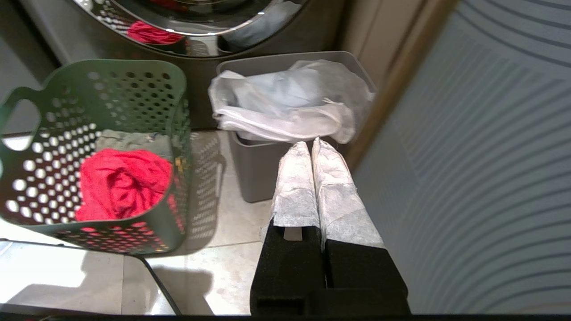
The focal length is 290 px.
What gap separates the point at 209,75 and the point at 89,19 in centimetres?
26.5

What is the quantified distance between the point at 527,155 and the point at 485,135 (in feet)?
0.147

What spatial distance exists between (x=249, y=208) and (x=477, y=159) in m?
0.592

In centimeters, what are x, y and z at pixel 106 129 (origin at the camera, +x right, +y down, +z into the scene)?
(-46.1, -7.8, 73.9)

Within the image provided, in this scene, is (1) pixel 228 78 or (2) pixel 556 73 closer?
(2) pixel 556 73

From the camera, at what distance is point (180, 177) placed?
0.600m

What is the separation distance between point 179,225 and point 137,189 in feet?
0.403

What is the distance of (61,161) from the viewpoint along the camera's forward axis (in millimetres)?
599

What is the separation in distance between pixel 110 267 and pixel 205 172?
327mm

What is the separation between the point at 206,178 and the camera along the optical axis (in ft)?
2.727

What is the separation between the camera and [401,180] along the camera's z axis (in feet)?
1.437

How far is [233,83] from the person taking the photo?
59.8 centimetres

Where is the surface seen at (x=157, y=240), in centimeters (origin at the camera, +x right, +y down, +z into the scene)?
(-26.2, 16.5, 58.5)

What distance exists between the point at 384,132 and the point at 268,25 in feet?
1.210

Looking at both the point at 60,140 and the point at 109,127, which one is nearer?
the point at 60,140

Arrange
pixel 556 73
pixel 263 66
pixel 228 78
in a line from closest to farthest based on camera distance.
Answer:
pixel 556 73 < pixel 228 78 < pixel 263 66

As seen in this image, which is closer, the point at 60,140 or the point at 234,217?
the point at 60,140

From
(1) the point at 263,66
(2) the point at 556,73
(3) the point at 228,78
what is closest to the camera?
(2) the point at 556,73

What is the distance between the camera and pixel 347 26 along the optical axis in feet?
2.365

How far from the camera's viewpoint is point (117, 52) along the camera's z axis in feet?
2.146

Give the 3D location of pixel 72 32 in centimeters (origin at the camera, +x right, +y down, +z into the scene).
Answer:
(-44.9, -26.8, 60.3)

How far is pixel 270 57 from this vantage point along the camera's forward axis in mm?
714

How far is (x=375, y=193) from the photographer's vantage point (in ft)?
1.710
